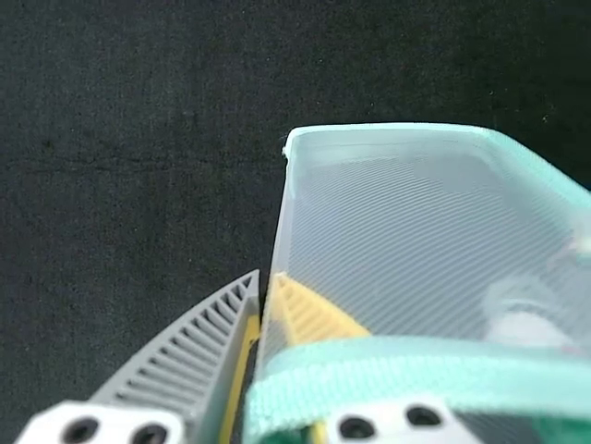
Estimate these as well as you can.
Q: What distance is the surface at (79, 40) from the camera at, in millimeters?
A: 243 millimeters
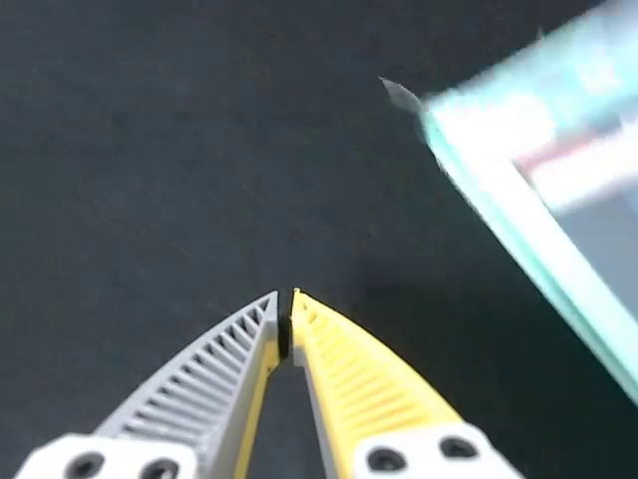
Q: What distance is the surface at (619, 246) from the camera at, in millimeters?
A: 140 millimeters
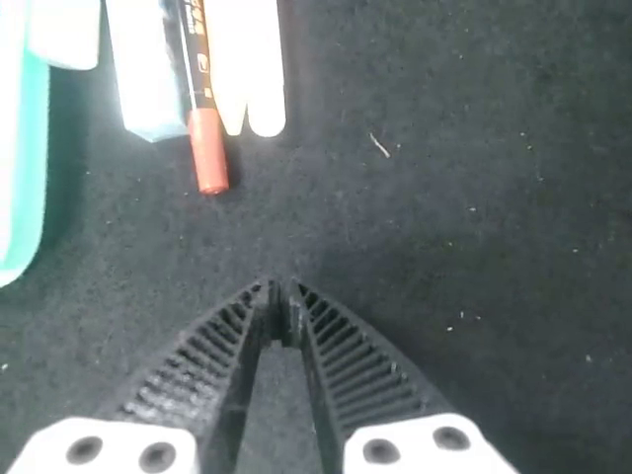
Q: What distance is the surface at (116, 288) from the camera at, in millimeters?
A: 150 millimeters
